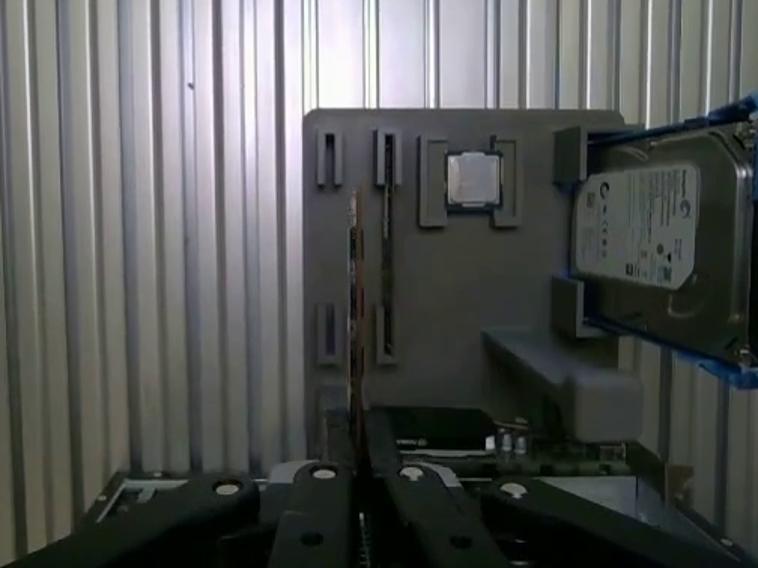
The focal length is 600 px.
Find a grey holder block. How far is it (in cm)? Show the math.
Pixel: (570, 325)
Edges: (577, 280), (577, 338)
Apparent size = 338 - 280 = 58 px
Real size ≈ 3.5 cm
Distance from the camera = focal length × real size / apparent size = 600 × 3.5 / 58 = 36.2 cm
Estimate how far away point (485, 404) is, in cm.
38.8
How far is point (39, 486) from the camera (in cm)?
39.4
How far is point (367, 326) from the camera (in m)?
0.38
